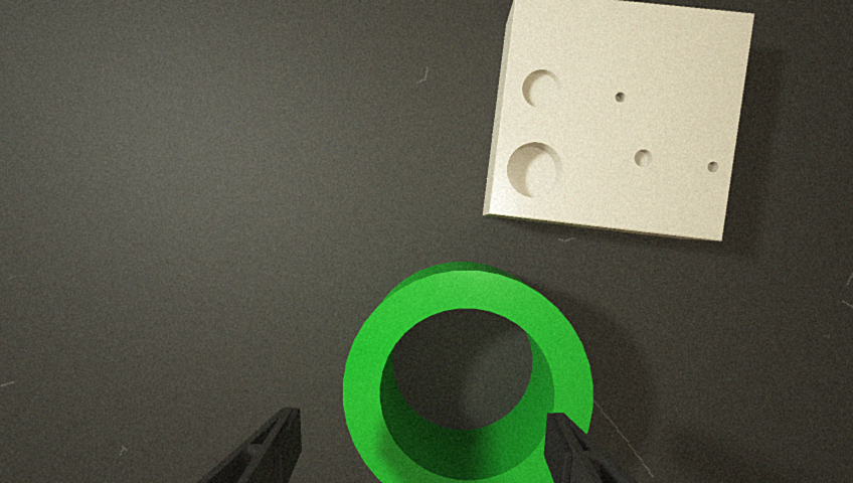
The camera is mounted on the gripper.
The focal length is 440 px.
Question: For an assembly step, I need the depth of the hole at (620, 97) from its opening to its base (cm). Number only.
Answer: 0.5

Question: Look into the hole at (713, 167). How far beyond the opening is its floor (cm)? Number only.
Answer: 0.5

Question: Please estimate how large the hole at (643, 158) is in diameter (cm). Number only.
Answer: 0.8

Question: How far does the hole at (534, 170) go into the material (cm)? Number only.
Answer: 1.2

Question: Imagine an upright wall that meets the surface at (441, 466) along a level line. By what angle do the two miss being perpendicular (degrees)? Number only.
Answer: 90

